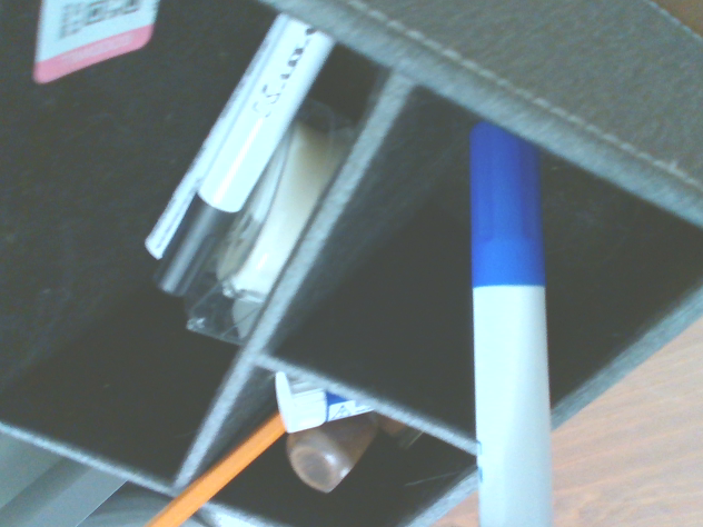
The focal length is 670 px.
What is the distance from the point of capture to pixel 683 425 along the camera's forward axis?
228 mm

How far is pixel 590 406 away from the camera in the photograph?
0.24 meters

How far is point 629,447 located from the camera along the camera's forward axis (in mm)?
245

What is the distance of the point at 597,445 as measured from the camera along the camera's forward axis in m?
0.25

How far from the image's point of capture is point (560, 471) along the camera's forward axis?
0.27 m

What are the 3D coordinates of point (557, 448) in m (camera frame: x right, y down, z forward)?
(0.080, 0.071, 0.263)

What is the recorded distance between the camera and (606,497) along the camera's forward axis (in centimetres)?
26.1

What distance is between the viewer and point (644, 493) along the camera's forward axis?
251 mm

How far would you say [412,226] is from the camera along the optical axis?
0.21m

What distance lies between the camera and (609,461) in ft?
0.83
